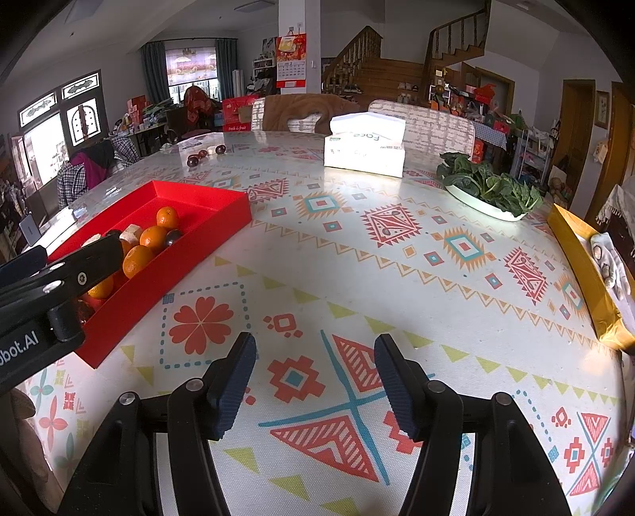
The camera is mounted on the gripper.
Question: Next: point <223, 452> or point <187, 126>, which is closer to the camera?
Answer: It looks like point <223, 452> is nearer.

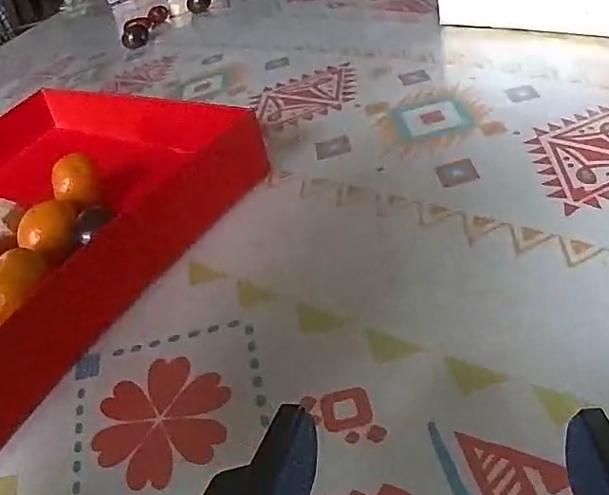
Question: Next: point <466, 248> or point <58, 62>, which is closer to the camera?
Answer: It looks like point <466, 248> is nearer.

